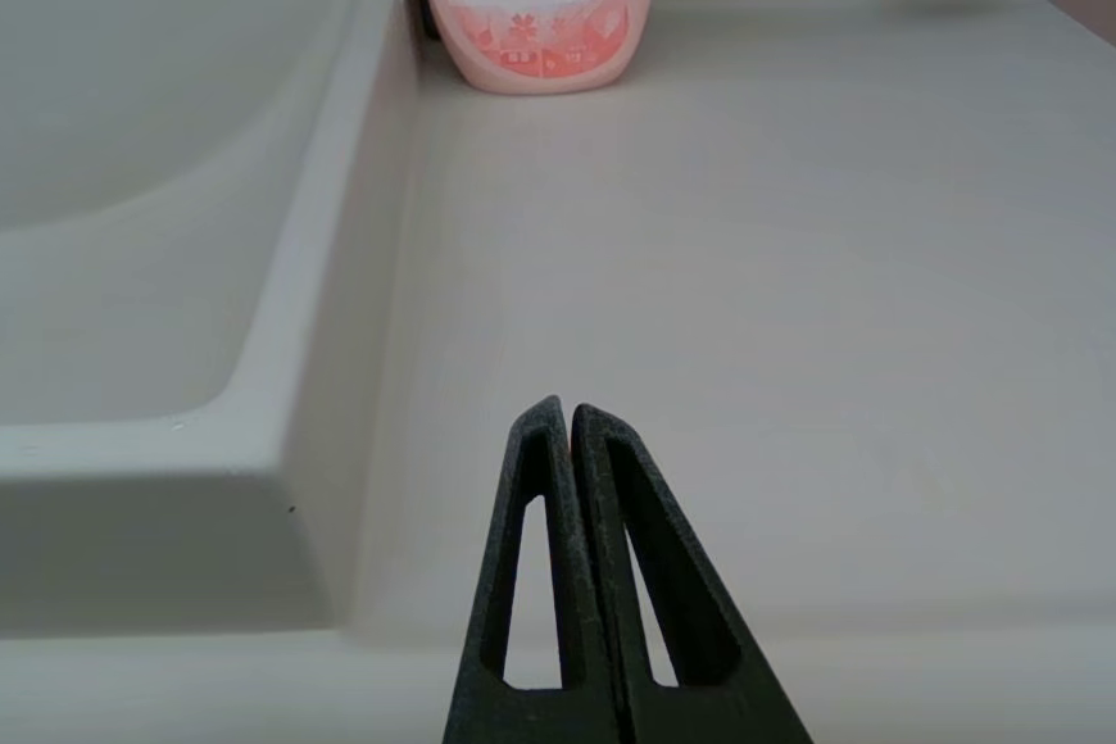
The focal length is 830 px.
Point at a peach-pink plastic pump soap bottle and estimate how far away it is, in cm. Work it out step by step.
Location: (538, 40)
Opposite edges: (445, 47), (636, 47)
Apparent size = 636 - 445 = 191 px
Physical size ≈ 9.0 cm
Distance = focal length × physical size / apparent size = 830 × 9.0 / 191 = 39.1 cm
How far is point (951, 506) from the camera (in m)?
0.226
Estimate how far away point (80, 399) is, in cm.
32.1
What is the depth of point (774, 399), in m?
0.255
